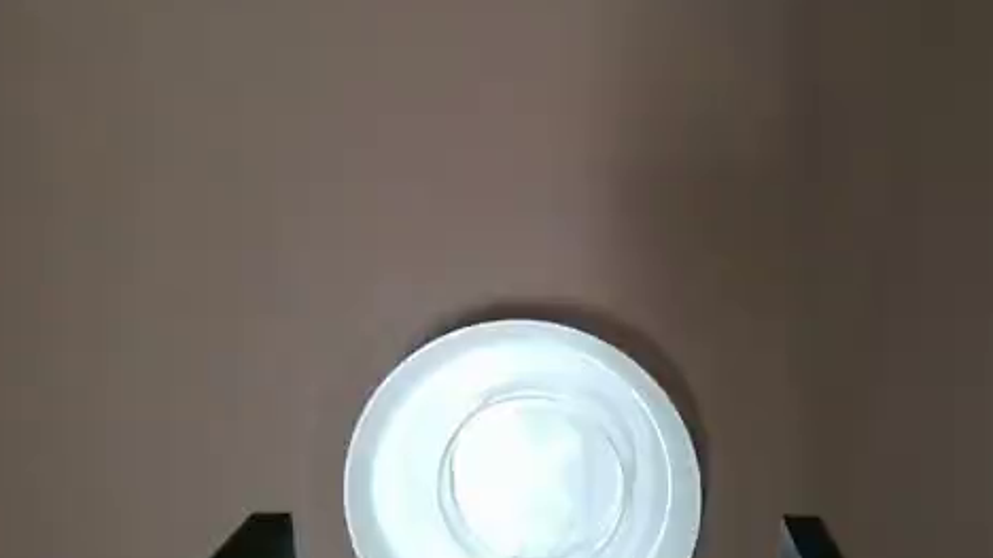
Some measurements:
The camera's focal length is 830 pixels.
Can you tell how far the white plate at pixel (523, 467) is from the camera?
~437 mm
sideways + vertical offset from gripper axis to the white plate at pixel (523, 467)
Left: 29 mm, then down: 93 mm
